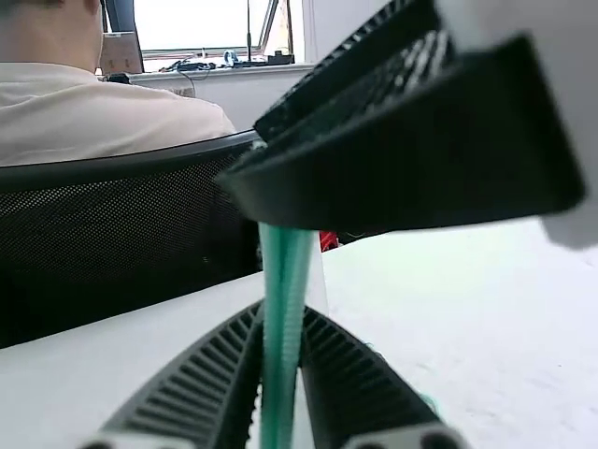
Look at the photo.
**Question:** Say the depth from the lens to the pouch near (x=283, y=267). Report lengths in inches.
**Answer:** ~4.4in.

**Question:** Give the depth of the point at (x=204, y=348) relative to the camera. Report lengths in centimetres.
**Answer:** ~10.7cm.

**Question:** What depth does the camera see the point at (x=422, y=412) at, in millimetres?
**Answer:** ~84mm.

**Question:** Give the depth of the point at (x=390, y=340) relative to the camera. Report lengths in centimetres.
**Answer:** ~32.6cm.

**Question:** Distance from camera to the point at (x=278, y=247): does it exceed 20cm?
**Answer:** No.

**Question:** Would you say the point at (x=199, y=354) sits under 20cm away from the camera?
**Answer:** Yes.

